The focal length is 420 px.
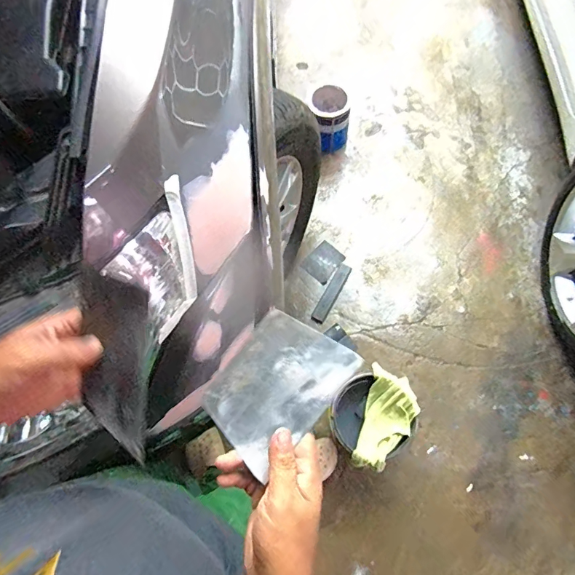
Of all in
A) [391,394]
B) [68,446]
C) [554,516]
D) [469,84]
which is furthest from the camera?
[469,84]

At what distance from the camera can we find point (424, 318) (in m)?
1.491

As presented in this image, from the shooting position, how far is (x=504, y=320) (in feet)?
4.844

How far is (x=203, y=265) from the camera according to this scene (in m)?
0.600

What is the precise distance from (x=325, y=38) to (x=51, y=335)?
6.888 feet

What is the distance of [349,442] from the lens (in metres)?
1.146

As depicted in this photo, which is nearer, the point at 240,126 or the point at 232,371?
the point at 232,371

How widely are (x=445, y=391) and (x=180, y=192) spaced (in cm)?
118.2

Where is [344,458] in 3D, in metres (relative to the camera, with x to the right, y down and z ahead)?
(0.180, 0.537, 1.317)

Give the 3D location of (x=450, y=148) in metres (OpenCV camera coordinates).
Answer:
(0.678, -0.575, 1.736)

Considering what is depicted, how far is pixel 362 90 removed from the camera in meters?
1.856

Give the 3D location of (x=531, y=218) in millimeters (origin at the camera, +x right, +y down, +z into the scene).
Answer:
(940, -265, 1611)

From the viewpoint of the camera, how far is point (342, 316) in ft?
4.879

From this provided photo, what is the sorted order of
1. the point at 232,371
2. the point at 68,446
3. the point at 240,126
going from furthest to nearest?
the point at 68,446
the point at 240,126
the point at 232,371

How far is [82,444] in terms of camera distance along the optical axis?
0.676 m

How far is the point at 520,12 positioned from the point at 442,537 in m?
2.274

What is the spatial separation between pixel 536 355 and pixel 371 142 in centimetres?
102.3

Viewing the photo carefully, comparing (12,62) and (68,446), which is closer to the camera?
(12,62)

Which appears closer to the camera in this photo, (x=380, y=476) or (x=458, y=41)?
(x=380, y=476)

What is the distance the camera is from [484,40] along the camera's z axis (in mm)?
1943

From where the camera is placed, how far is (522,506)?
1.288 metres

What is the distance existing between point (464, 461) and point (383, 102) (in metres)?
1.451

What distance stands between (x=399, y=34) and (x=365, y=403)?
174.1 cm
